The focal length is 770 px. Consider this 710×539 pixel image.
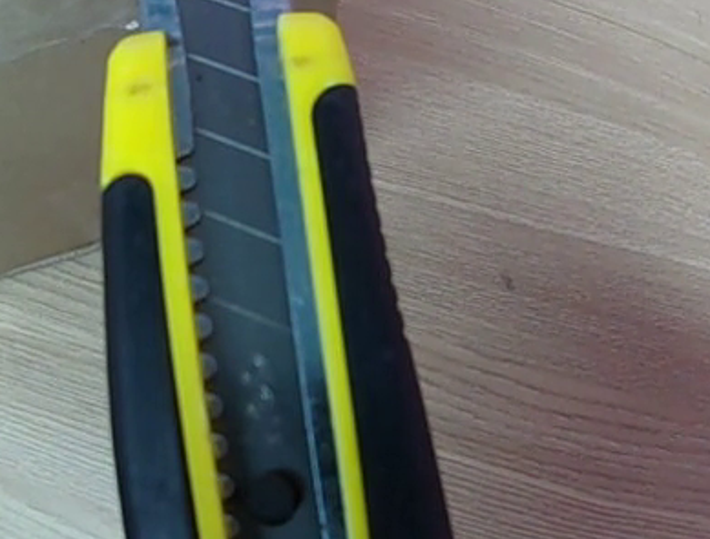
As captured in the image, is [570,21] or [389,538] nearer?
[389,538]

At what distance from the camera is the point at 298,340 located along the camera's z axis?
0.076m

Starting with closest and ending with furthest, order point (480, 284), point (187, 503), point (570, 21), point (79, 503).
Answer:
point (187, 503)
point (79, 503)
point (480, 284)
point (570, 21)

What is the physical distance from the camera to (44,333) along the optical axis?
0.239m

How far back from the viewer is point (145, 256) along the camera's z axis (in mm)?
76

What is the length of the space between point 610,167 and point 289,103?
0.691ft

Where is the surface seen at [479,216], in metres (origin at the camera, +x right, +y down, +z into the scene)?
(0.042, -0.018, 0.259)

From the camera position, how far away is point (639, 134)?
0.272m

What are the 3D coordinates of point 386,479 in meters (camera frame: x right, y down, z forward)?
(0.003, 0.020, 0.071)

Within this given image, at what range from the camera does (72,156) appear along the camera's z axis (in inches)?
7.38

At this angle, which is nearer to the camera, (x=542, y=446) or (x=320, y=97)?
(x=320, y=97)

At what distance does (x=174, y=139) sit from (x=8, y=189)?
5.09 inches

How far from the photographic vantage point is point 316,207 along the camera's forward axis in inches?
3.13

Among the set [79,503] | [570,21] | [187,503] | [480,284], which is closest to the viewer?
[187,503]

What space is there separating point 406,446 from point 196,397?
0.068ft

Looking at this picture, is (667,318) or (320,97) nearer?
(320,97)

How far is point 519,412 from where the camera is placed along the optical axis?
0.243 meters

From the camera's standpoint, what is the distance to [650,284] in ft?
0.843

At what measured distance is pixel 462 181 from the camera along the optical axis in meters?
0.261

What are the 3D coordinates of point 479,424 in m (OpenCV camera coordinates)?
(0.040, 0.049, 0.241)

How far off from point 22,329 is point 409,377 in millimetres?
201

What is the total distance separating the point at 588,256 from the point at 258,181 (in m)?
0.199

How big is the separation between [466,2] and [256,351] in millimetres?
239
